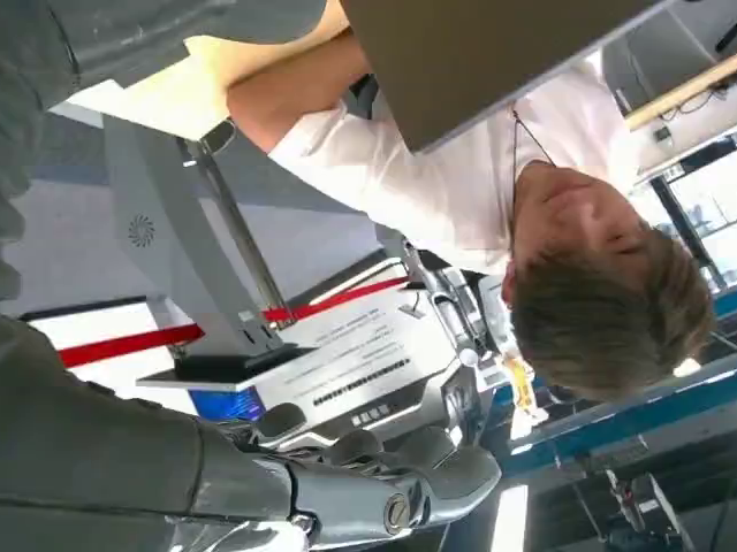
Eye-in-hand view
Prompt: In this picture, how far from the camera is the spot at pixel <324, 109>?
Response: Maybe 0.570 m.

Prompt: Need depth of the spot at pixel <346, 156> from the camera.
Response: The camera is 0.571 m from the spot at pixel <346, 156>.

Prompt: For this image, determine the depth of the spot at pixel <286, 113>.
Response: The depth is 0.557 m.

Prompt: Of the spot at pixel <188, 262> and the spot at pixel <316, 51>, which has the smaller depth?
Response: Should be the spot at pixel <316, 51>.

Prompt: Tell me how far it is between the spot at pixel <341, 63> and the spot at pixel <346, 156>.
Response: About 0.103 m.

